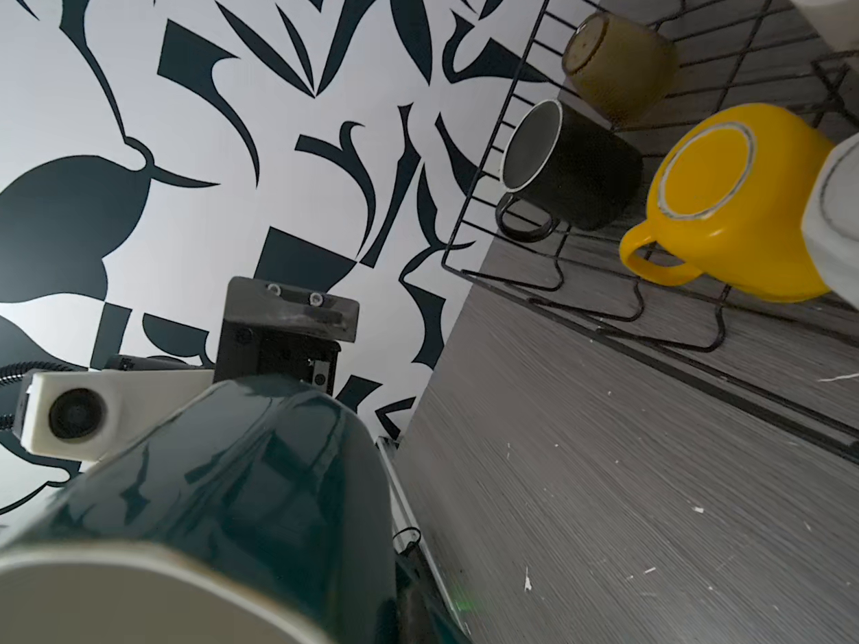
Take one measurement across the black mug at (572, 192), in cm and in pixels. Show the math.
Actual size ~ 11.4 cm
Opposite edges: (506, 151), (615, 219)
Apparent size = sqrt((615 - 506)**2 + (219 - 151)**2) = 128 px
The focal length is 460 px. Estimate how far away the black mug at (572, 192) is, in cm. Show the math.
Distance = focal length * actual size / apparent size = 460 * 11.4 / 128 = 41.0 cm
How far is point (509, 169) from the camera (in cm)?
41.9
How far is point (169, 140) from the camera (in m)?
0.542
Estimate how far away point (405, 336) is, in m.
0.710
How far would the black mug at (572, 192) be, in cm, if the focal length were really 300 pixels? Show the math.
Distance = focal length * actual size / apparent size = 300 * 11.4 / 128 = 26.7 cm
